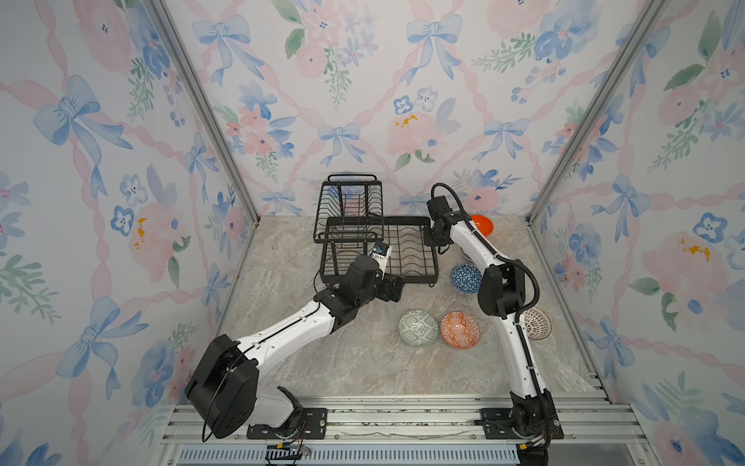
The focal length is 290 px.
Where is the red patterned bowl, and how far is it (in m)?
(460, 331), 0.904 m
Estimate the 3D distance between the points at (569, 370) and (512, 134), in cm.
75.5
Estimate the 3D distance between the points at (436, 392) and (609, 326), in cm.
54.6
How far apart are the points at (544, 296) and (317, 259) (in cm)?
81.6
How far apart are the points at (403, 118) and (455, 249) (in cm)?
51.2
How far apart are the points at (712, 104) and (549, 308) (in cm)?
63.0
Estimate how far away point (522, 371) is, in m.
0.664
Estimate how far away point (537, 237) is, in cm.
122.0
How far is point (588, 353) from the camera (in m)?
0.924
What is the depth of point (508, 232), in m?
1.180
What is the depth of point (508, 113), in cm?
92.2
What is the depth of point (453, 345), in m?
0.875
